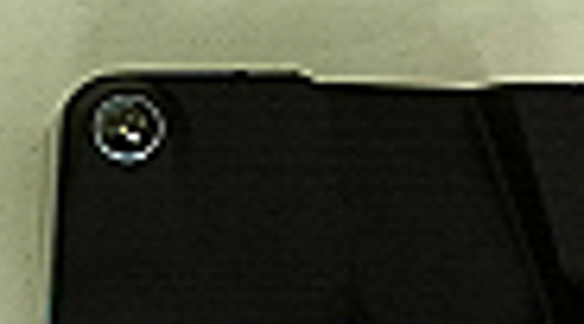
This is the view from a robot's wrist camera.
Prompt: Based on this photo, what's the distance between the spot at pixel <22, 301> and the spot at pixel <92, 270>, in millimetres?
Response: 309

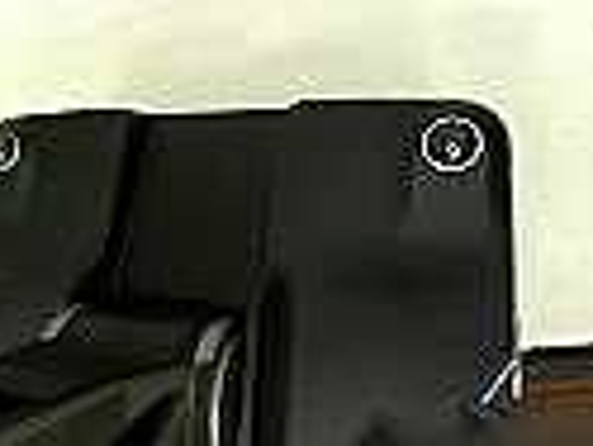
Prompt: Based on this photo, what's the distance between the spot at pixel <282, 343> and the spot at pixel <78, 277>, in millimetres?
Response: 246

